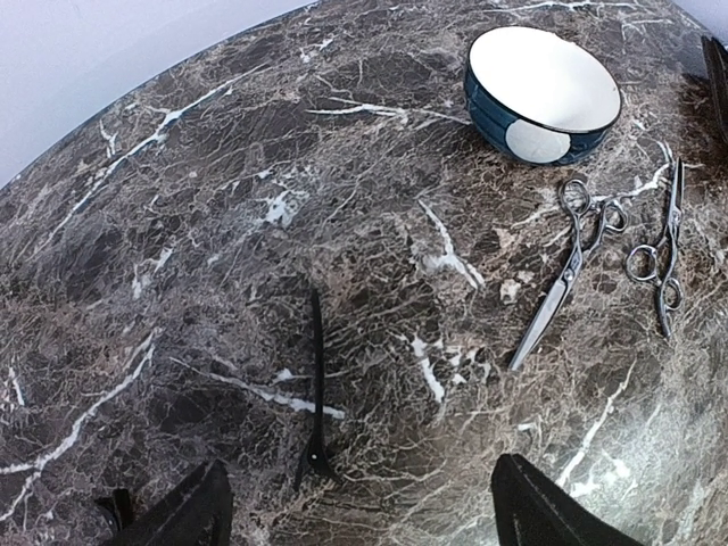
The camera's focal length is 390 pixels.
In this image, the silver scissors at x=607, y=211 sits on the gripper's right.
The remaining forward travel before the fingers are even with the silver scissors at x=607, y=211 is 17.8 cm.
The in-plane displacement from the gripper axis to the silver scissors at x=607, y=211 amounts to 18.1 cm to the right and 3.1 cm up.
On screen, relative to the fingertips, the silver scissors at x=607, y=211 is higher.
